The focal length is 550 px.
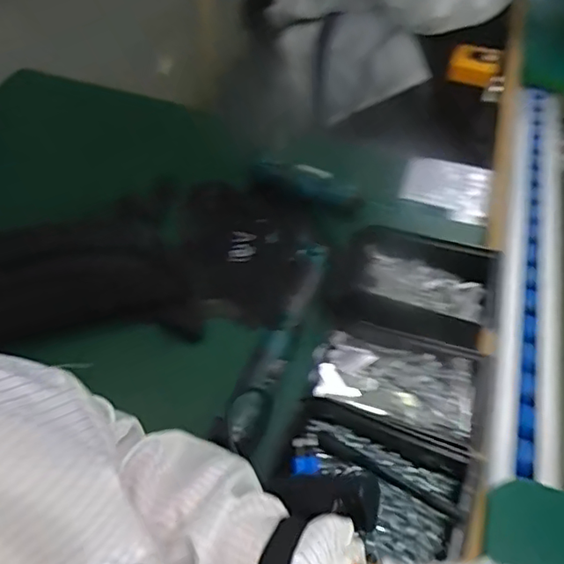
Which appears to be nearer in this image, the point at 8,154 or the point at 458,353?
the point at 458,353

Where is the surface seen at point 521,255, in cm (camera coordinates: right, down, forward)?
(29.8, -3.3, 67.2)

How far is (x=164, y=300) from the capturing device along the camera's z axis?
0.643 metres

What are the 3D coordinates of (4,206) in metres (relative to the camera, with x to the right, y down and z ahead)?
(-0.532, -0.149, 1.085)

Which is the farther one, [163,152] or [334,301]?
[163,152]

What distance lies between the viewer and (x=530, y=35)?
0.961m

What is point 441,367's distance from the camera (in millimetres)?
552

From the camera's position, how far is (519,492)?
1.648 ft

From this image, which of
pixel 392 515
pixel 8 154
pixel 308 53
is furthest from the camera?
pixel 308 53

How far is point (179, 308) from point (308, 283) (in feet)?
0.489

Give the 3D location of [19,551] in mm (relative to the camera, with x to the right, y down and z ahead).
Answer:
(-100, 102, 229)

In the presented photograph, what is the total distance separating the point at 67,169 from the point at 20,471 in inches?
35.93

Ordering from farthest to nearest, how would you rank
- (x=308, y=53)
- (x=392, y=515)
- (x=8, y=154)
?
(x=308, y=53) → (x=8, y=154) → (x=392, y=515)

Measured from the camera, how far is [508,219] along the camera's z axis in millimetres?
702

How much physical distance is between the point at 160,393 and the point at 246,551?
28.8 centimetres

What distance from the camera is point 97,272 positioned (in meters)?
0.620

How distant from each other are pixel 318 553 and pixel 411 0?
2.933 feet

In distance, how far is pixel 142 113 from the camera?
3.135 feet

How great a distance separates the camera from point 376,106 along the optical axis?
1077mm

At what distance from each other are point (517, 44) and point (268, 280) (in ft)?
2.116

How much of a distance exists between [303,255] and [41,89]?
0.558 meters

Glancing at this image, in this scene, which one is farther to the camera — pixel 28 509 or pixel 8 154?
pixel 8 154

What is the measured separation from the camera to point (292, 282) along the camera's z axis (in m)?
0.664
